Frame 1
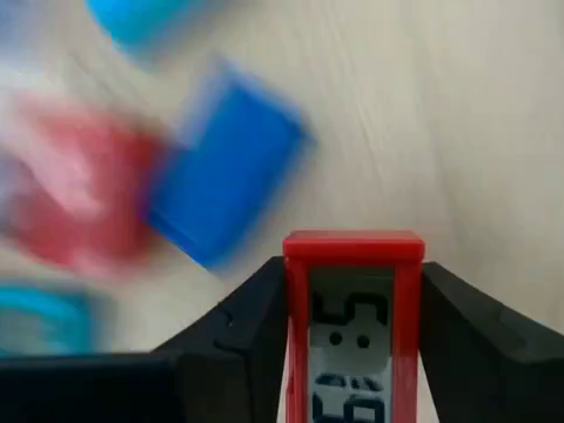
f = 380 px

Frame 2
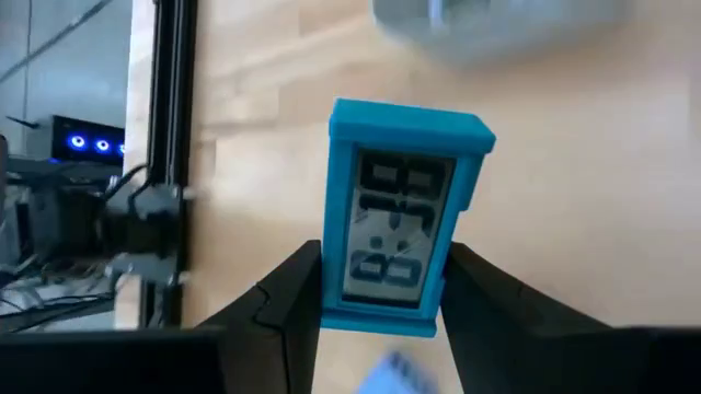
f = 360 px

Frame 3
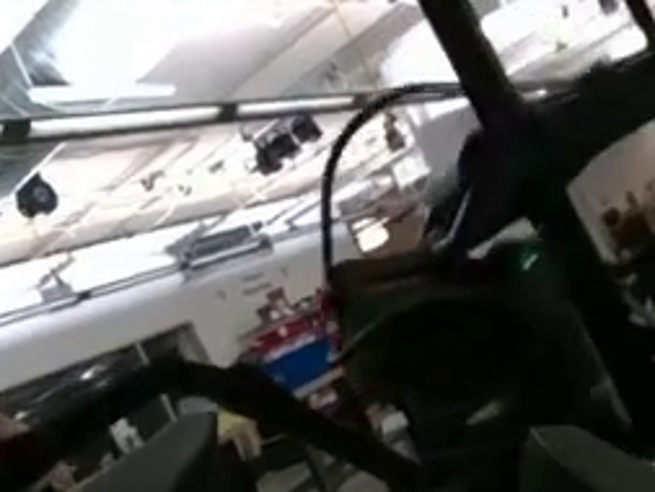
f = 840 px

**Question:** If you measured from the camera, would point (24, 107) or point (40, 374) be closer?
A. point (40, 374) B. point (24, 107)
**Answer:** B

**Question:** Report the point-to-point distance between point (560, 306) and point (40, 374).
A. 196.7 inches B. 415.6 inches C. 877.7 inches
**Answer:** A

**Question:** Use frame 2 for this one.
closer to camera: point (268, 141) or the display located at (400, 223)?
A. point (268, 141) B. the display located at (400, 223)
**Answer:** B

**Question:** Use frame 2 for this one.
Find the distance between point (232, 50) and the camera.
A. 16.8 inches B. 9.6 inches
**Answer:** A

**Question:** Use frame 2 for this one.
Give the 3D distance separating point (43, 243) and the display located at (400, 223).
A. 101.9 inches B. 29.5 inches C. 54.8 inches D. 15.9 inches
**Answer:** D

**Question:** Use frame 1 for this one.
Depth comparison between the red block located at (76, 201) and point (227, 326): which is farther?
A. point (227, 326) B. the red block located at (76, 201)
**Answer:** B

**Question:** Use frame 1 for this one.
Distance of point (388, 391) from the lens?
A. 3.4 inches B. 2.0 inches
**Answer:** A

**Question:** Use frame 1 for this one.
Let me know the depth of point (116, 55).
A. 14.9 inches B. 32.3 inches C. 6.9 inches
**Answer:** C

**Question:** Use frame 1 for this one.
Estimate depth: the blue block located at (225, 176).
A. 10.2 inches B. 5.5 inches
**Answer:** B

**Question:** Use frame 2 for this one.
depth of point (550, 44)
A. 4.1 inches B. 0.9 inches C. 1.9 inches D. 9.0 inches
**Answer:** D

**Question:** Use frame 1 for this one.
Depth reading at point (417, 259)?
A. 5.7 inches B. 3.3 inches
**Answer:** B

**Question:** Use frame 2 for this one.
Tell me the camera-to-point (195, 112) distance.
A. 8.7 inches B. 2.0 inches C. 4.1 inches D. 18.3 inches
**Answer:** D

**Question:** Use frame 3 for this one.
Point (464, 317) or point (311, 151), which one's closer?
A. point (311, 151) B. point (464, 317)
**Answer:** B

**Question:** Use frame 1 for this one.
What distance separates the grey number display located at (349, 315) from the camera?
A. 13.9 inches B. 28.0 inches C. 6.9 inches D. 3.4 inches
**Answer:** D

